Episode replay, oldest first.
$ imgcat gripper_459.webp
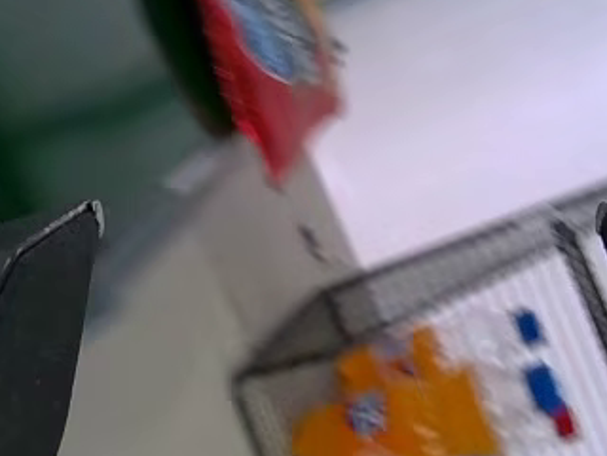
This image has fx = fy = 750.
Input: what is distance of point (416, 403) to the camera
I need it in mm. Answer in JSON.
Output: {"estimate_mm": 426}
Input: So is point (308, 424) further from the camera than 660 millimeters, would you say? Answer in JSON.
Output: {"estimate": false}
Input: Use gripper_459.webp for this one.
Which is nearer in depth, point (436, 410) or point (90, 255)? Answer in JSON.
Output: {"estimate": "point (90, 255)"}
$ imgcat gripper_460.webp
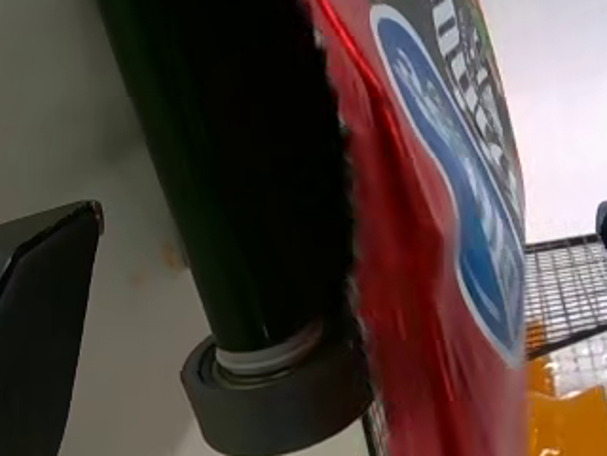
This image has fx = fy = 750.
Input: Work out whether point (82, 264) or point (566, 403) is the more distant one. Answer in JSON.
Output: {"estimate": "point (566, 403)"}
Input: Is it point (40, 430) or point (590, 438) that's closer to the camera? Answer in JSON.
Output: {"estimate": "point (40, 430)"}
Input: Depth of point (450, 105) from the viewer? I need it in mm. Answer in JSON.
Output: {"estimate_mm": 114}
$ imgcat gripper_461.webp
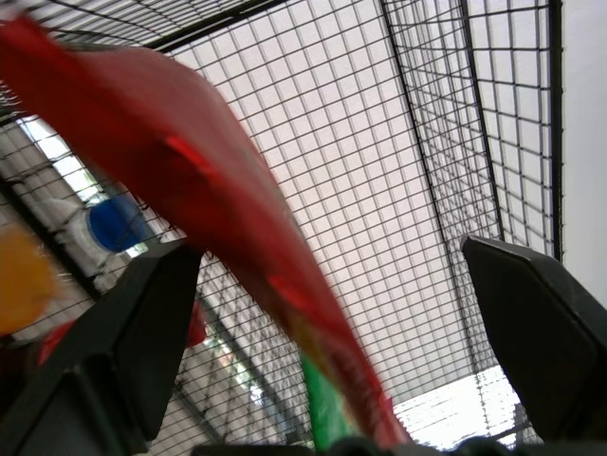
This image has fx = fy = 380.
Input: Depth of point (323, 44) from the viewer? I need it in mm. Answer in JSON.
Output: {"estimate_mm": 581}
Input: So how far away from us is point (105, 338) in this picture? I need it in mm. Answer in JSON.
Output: {"estimate_mm": 62}
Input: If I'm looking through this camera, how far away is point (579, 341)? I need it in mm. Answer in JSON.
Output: {"estimate_mm": 64}
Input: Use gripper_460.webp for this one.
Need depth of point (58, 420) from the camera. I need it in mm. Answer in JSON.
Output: {"estimate_mm": 88}
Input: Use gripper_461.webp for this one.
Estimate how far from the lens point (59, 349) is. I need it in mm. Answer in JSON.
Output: {"estimate_mm": 61}
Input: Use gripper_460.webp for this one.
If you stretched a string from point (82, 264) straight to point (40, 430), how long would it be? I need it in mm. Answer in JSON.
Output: {"estimate_mm": 25}
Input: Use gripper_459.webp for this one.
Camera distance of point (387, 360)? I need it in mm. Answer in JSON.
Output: {"estimate_mm": 458}
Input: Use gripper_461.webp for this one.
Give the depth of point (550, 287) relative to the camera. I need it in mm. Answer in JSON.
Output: {"estimate_mm": 72}
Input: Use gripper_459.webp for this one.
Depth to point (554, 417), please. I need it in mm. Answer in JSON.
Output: {"estimate_mm": 410}
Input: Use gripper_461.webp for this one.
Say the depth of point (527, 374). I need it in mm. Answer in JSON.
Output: {"estimate_mm": 78}
